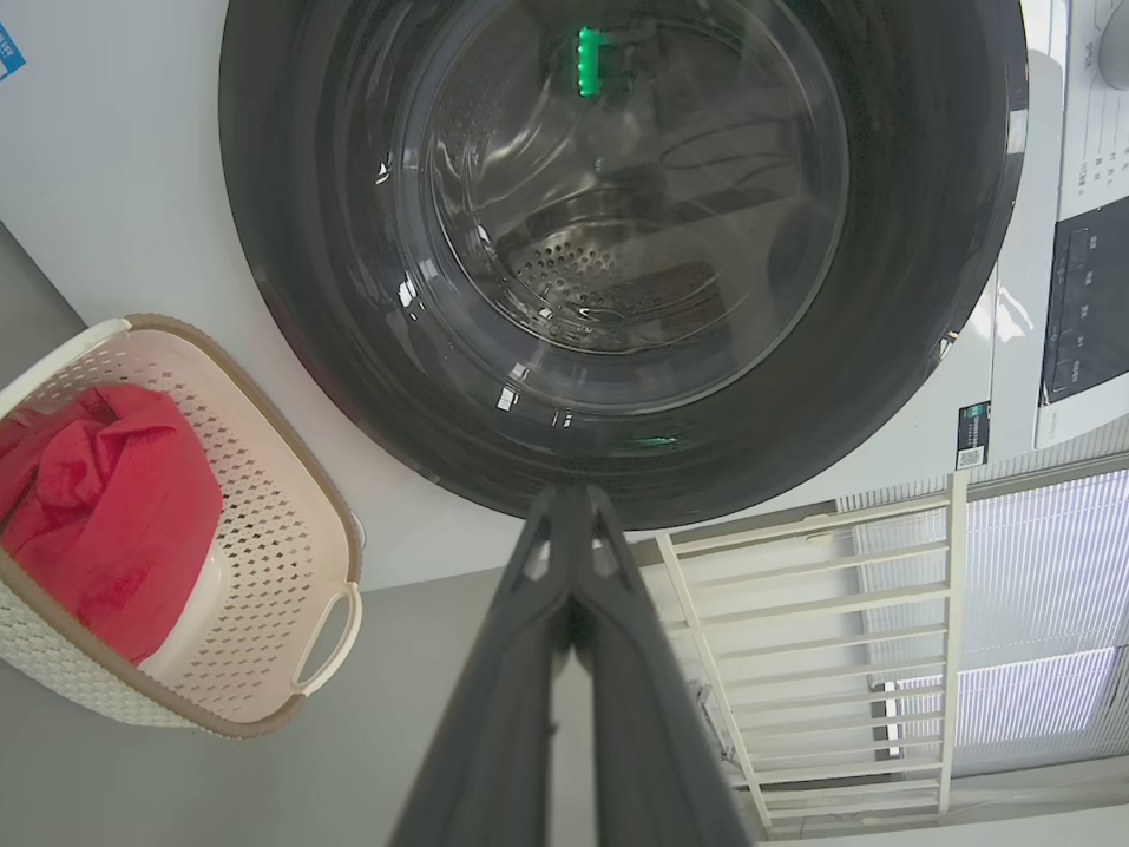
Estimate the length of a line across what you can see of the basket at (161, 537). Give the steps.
Real size ≈ 25.7 cm
Edge pixels: (22, 669), (285, 422)
Apparent size = √((285 - 22)² + (669 - 422)²) = 361 px
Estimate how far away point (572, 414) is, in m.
0.50
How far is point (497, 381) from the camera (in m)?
0.50
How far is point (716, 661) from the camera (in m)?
1.98
